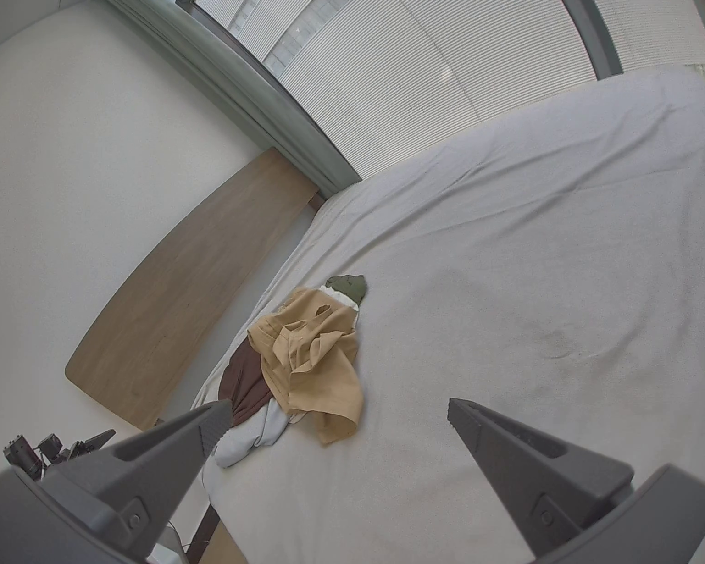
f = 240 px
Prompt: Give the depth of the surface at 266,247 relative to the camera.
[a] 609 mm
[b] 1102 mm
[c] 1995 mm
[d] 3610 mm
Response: b

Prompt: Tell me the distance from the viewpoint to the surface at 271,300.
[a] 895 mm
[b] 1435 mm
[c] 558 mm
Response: a

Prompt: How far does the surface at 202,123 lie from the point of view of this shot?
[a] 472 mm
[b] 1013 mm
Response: b

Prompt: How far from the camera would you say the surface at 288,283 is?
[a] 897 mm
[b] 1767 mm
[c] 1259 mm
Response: a

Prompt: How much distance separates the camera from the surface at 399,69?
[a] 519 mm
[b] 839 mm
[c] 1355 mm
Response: b

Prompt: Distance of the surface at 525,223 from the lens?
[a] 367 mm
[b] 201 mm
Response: a

